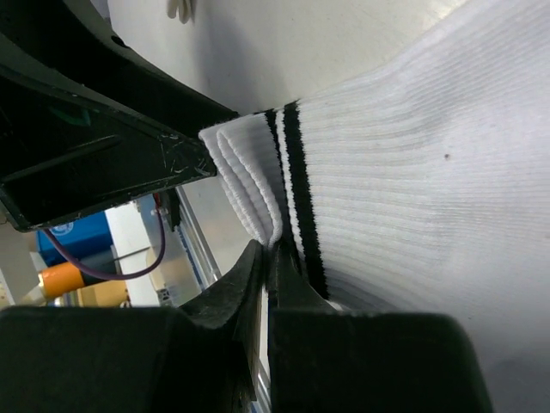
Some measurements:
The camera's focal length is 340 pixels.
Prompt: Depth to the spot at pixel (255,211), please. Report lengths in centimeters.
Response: 13.4 centimeters

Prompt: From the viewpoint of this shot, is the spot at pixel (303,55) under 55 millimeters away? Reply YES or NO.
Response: NO

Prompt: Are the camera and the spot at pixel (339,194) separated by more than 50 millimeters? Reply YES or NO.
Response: YES

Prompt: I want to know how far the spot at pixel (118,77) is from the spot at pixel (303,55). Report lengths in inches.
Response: 3.9 inches

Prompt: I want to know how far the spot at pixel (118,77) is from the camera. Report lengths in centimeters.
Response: 16.1 centimeters

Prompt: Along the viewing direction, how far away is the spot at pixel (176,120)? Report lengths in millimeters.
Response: 164 millimeters

